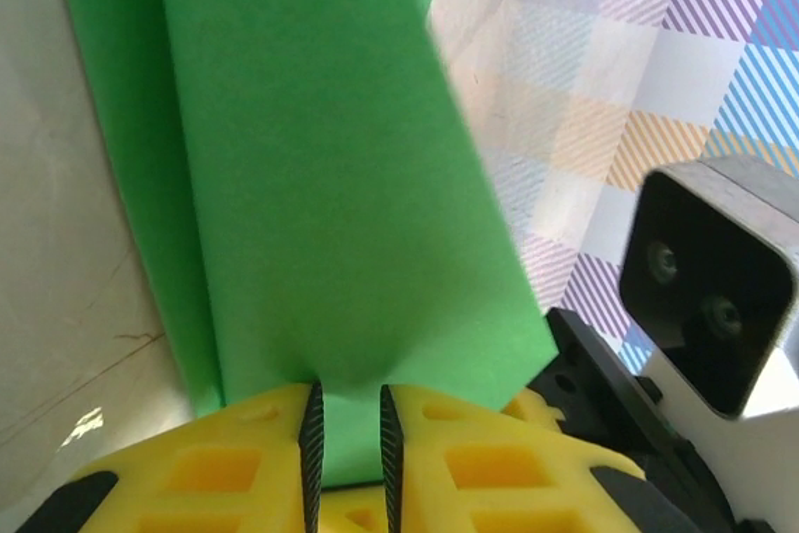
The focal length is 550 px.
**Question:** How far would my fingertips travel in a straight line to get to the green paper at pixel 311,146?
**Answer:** roughly 1.8 in

